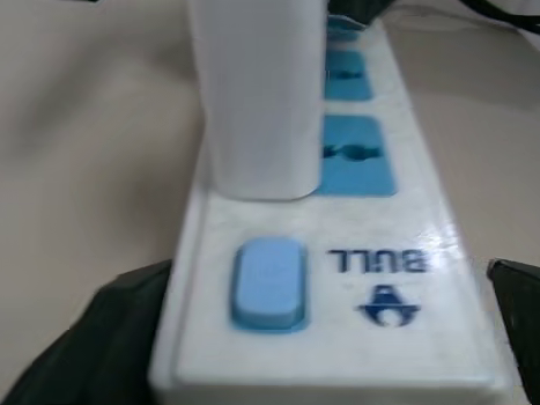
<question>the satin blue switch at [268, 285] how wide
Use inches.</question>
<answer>Approximately 0.5 in.</answer>
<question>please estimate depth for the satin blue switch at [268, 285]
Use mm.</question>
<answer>Approximately 80 mm.</answer>
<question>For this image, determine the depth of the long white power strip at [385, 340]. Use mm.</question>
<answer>Approximately 78 mm.</answer>
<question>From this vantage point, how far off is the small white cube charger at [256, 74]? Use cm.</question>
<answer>Approximately 8.2 cm.</answer>
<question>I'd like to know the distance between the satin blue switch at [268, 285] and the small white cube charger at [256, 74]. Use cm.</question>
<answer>Approximately 3.8 cm.</answer>
